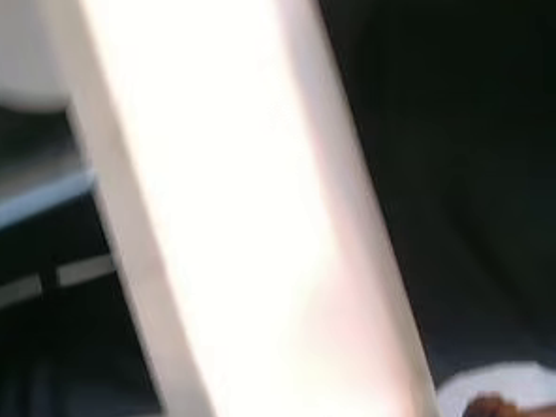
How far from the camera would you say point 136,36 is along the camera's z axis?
0.25 m

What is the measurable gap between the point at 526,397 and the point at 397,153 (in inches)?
32.74

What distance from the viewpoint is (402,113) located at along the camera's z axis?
22.49 inches

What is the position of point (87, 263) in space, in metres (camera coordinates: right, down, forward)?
(-0.190, 0.055, 0.725)

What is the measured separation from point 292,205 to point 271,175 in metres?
0.02

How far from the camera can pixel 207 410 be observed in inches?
8.84

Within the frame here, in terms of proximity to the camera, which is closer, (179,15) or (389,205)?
(179,15)

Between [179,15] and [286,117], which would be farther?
[286,117]

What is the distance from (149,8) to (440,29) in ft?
1.12

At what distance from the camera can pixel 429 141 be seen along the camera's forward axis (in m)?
0.56

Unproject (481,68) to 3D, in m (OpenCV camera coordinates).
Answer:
(0.141, -0.096, 0.548)

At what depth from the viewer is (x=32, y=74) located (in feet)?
4.84

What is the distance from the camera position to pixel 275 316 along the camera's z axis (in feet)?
0.99

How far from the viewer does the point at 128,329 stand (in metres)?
0.68

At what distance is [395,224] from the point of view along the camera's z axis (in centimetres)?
58.4

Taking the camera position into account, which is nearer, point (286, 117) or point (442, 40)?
point (286, 117)

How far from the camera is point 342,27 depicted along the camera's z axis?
626 millimetres

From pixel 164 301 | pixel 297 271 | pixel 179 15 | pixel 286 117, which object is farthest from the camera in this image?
pixel 286 117

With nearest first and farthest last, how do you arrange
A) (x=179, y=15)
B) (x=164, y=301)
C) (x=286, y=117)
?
(x=164, y=301), (x=179, y=15), (x=286, y=117)

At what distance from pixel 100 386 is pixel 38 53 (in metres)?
0.96

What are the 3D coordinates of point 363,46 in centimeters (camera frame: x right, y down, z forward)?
(6.5, -12.5, 60.5)

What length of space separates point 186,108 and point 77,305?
47.9cm

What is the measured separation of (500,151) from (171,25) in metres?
0.32
